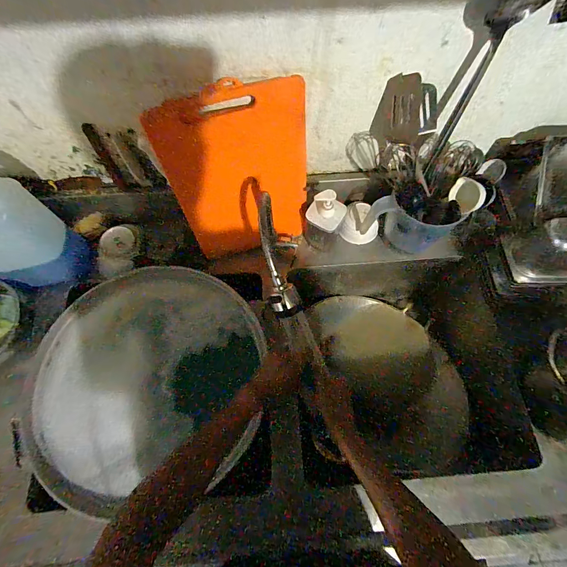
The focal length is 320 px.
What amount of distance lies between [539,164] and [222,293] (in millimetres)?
691

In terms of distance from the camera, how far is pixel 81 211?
73.4 cm

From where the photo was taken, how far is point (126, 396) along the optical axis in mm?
634

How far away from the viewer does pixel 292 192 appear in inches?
26.87

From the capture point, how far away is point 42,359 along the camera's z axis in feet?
2.147

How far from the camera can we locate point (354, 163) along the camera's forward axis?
702 mm

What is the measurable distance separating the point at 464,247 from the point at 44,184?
961mm

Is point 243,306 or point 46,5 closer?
point 46,5

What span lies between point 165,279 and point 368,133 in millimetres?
526

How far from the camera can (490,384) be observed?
0.685 m

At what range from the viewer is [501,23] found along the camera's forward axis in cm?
45.5

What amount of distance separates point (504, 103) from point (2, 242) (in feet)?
3.267

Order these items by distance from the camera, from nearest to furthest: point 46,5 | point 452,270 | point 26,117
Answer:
1. point 46,5
2. point 26,117
3. point 452,270

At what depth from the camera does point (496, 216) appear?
681mm

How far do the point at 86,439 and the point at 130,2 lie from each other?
72.0 centimetres

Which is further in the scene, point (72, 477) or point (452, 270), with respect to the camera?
point (452, 270)

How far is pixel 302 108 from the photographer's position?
0.555 meters

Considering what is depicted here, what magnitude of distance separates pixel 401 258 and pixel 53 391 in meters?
0.823

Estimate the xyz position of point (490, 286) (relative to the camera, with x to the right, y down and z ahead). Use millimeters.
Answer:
(455, 6, 695)

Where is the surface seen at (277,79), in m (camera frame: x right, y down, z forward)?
(-0.009, -0.333, 0.517)

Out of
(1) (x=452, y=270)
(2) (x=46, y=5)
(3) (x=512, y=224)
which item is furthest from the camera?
(1) (x=452, y=270)

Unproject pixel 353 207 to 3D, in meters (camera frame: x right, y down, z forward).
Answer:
(0.167, -0.183, 0.757)
